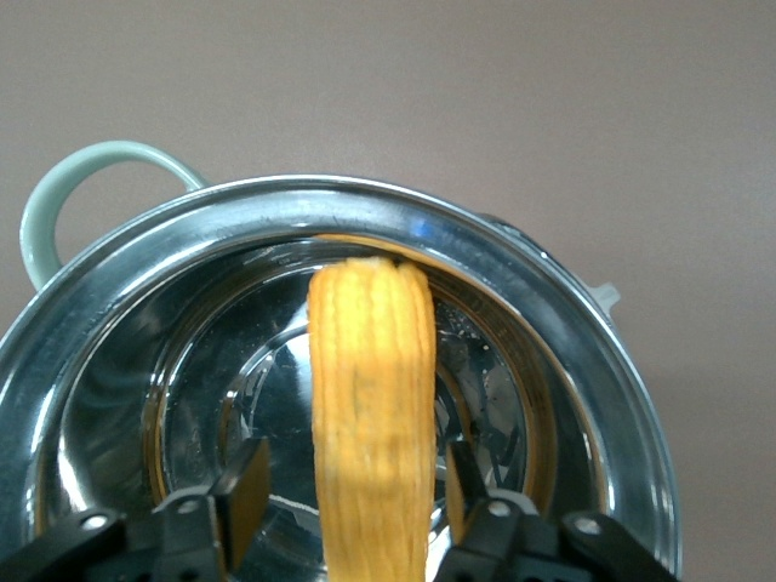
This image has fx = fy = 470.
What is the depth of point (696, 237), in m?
0.279
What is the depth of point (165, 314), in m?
0.189
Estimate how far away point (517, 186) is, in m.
0.282
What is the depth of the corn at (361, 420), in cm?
16.8
